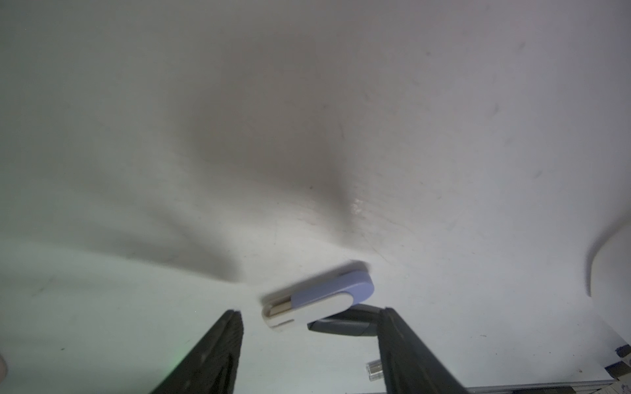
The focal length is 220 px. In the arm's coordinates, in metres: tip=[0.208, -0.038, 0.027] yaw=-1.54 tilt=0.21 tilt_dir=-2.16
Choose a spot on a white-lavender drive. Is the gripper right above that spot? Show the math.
White-lavender drive: pixel (317, 300)
Where the gripper would land: (306, 277)
Gap right in the image ≈ 0.005 m
Gap up in the image ≈ -0.010 m
Image right, in the arm's axes = (cos(yaw), sin(yaw)) = (cos(-1.54), sin(-1.54)) = (0.031, -1.000)
Image up, in the arm's axes = (-sin(yaw), cos(yaw)) = (1.000, 0.031)
Move = gap right × image right + gap up × image up = 0.005 × (0.031, -1.000) + (-0.010) × (1.000, 0.031) = (-0.010, -0.005) m
Goal = tip + move = (0.208, -0.038) + (-0.010, -0.005) = (0.198, -0.043) m
Distance to move = √((-0.010)² + (-0.005)²) = 0.011 m
Lined up (within 0.02 m)? 0.011 < 0.02, so yes
